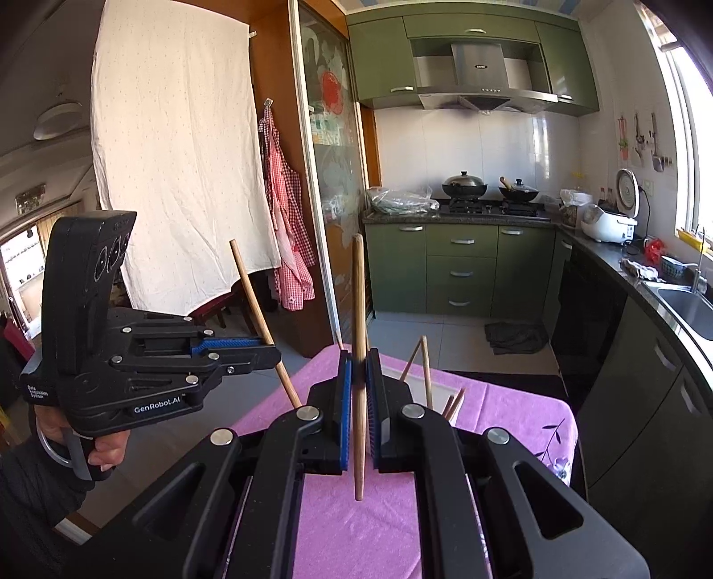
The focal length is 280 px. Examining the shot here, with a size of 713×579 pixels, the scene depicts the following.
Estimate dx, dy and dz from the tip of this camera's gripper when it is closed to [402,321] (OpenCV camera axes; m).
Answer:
(0.363, 0.174, 1.915)

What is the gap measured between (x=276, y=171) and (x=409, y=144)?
1.24 meters

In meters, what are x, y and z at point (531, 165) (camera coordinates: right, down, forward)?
(1.374, -0.997, 1.626)

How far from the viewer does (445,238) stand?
1.64 m

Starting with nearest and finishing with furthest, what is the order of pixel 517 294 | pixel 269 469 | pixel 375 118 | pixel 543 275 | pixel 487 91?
1. pixel 269 469
2. pixel 487 91
3. pixel 543 275
4. pixel 517 294
5. pixel 375 118

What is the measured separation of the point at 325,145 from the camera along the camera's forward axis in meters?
1.29

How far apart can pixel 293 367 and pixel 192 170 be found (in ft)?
4.26

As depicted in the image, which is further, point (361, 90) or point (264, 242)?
point (361, 90)

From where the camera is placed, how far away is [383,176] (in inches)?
82.39

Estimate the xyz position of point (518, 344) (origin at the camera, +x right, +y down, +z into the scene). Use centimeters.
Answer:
(110.1, 33.6, 158.0)

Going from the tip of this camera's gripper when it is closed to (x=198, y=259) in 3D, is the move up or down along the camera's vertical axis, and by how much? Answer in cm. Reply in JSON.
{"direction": "up", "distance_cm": 17.5}

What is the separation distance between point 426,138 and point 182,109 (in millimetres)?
1727

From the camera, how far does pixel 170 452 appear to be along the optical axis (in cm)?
108.6

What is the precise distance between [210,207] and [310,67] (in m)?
0.88

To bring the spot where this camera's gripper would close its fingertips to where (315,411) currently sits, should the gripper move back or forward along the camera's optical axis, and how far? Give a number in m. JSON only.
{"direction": "back", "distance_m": 0.049}

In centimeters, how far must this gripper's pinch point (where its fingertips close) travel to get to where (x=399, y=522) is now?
32.2

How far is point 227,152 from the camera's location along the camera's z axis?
3.426 ft

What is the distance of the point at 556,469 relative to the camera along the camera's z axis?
10.98 inches

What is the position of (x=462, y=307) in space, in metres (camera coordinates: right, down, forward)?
(0.762, 0.096, 1.825)

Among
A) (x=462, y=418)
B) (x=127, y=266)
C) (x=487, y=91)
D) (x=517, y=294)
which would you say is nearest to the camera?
(x=462, y=418)

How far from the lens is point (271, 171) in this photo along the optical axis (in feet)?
3.85

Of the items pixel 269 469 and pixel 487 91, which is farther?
pixel 487 91

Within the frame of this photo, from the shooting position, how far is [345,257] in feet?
5.24

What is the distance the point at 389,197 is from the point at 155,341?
1.76 m

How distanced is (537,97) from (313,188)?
1491 mm

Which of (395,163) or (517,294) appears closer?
(517,294)

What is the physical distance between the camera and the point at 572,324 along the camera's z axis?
107.5 centimetres
